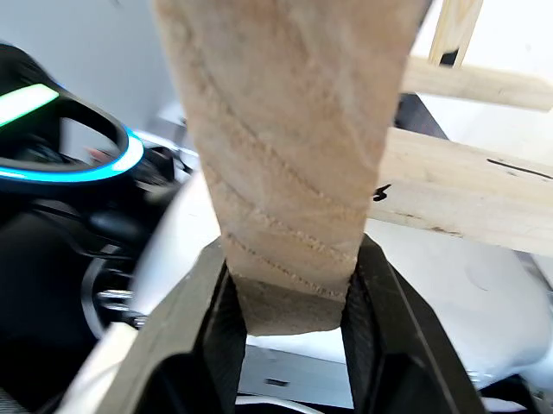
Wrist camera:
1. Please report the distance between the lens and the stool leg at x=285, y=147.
5.2 centimetres
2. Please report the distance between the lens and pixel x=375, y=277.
6.3 centimetres
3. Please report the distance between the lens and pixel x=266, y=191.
5.5 centimetres
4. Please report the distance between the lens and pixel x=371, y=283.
6.1 centimetres
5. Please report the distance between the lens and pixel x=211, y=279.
6.3 centimetres
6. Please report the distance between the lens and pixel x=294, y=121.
5.1 centimetres
